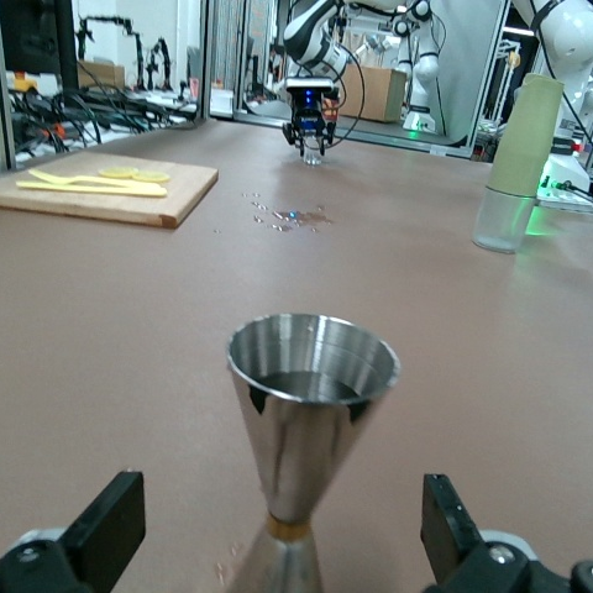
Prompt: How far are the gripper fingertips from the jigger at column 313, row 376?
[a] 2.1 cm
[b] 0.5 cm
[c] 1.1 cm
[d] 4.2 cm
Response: [d] 4.2 cm

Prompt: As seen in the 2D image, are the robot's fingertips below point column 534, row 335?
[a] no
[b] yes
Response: [b] yes

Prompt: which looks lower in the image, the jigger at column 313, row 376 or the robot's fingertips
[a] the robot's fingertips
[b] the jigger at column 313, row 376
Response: [a] the robot's fingertips

